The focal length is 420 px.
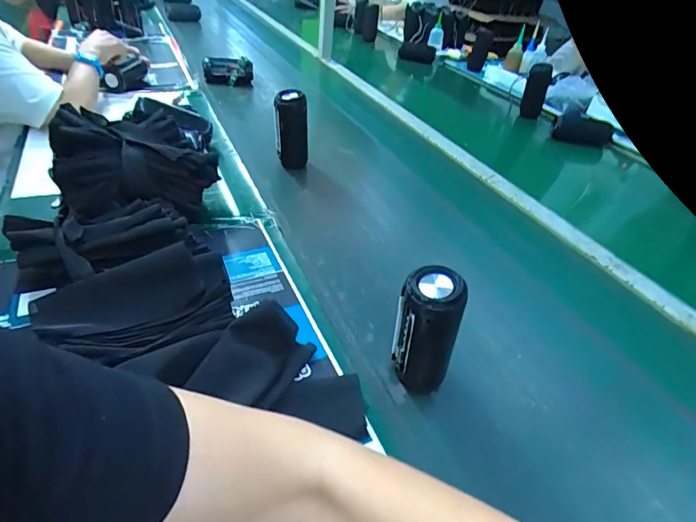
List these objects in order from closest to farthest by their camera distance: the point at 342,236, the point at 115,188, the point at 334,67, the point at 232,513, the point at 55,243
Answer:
the point at 232,513 → the point at 55,243 → the point at 115,188 → the point at 342,236 → the point at 334,67

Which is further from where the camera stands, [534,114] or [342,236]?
[534,114]

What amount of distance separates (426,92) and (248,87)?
80.5 centimetres

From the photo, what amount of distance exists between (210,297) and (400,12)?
5.453ft

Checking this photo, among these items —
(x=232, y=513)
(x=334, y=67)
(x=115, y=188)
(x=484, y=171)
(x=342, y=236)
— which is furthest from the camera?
(x=334, y=67)

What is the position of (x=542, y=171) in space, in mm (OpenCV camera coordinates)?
(609, -282, 1320)

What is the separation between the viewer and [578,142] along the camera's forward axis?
1.19m

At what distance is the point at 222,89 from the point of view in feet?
3.52

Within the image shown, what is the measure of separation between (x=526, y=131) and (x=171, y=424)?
1339 millimetres

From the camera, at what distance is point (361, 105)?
1396 millimetres

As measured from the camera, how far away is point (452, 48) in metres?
1.58

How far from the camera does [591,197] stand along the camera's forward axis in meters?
1.24

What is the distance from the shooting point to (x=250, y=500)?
218 millimetres

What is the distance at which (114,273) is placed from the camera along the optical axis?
1.514 ft

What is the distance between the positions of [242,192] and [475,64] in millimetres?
1070

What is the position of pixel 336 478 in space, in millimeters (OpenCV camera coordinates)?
(-6, 123, 238)

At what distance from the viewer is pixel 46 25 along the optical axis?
104.2 cm

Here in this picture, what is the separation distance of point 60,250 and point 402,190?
0.70m

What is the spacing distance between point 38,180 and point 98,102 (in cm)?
21.8

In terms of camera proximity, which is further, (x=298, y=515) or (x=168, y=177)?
(x=168, y=177)

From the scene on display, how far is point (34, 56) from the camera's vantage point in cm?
83.9

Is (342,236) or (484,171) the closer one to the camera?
(342,236)

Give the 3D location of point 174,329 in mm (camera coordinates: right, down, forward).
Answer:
(-187, 73, 453)
